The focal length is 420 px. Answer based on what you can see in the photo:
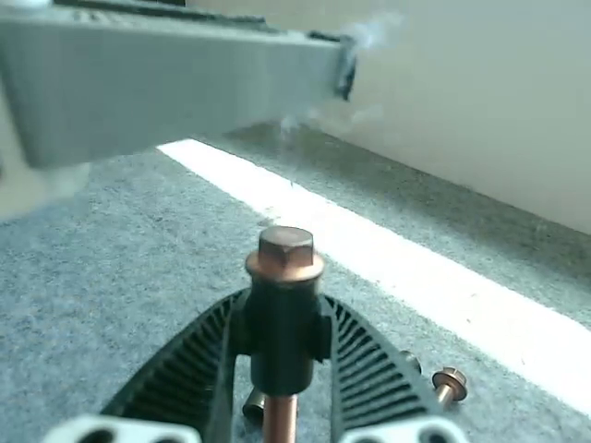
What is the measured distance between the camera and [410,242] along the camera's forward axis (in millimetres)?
380

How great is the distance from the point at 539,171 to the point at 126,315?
1.324 feet

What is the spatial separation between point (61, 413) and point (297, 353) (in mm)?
176

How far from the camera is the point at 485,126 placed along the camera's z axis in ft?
1.463

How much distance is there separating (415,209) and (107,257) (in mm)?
290

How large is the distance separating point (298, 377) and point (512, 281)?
0.931ft

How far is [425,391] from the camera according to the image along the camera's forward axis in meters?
0.084

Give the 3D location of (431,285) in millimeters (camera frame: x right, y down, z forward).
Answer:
(100, 51, 331)

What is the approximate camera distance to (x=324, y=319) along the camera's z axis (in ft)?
0.377

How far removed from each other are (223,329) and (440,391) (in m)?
0.179

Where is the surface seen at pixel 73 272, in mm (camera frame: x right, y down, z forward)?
(-172, 37, 309)

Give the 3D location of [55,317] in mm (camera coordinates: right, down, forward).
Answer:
(-163, 63, 273)

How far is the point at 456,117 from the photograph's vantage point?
462 mm

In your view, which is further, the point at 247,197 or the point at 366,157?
the point at 366,157

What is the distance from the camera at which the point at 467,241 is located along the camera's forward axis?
39.0cm

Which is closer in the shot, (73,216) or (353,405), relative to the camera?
(353,405)

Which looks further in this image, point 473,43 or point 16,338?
point 473,43

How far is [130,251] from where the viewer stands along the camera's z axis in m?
0.335

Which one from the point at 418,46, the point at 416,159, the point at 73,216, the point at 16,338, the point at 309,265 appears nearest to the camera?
the point at 309,265

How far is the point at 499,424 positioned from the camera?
9.31 inches

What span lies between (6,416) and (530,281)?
0.370m

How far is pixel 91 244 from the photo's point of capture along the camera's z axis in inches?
13.32

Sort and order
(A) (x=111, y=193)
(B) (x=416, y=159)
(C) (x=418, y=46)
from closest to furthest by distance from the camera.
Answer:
(A) (x=111, y=193), (C) (x=418, y=46), (B) (x=416, y=159)
